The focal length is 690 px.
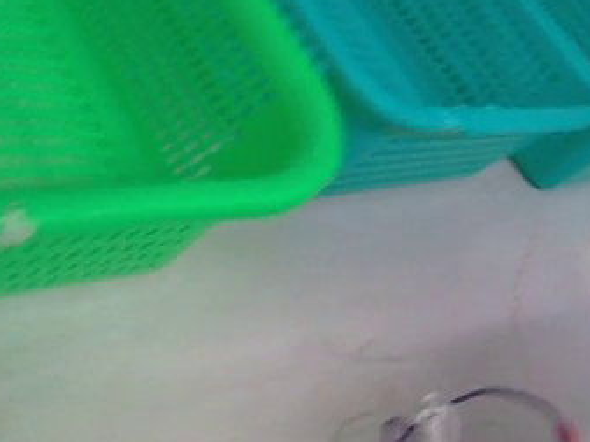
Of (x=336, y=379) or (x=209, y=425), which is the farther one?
(x=336, y=379)

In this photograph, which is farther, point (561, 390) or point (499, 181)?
point (499, 181)

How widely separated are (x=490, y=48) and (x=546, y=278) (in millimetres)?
175

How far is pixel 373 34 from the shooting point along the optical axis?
22.52 inches

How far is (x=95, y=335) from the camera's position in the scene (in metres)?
0.283

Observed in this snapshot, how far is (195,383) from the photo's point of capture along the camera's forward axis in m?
0.291

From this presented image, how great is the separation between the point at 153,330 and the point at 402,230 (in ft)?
0.632

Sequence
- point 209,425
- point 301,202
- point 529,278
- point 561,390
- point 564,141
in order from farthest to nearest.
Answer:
point 564,141 > point 529,278 > point 561,390 > point 209,425 > point 301,202

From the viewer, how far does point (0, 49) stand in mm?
352

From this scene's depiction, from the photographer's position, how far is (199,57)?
331 millimetres

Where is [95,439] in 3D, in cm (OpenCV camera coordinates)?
(-7.4, 8.1, 25.5)

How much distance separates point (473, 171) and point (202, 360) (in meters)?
0.281

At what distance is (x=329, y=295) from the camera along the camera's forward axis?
14.38 inches

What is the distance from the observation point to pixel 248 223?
1.208 feet

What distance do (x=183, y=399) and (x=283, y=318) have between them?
0.073 m

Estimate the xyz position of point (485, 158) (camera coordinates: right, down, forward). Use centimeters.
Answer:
(13.1, -4.3, 47.4)

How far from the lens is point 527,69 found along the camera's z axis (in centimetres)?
49.8

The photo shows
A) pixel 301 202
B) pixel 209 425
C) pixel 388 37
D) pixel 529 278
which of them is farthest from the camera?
pixel 388 37

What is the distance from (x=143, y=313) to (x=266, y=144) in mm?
89

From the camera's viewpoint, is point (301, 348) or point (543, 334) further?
point (543, 334)

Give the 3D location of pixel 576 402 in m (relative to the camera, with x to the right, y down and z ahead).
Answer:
(0.178, 0.114, 0.415)

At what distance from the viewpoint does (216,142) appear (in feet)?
1.064

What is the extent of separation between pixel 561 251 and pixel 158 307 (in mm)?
346
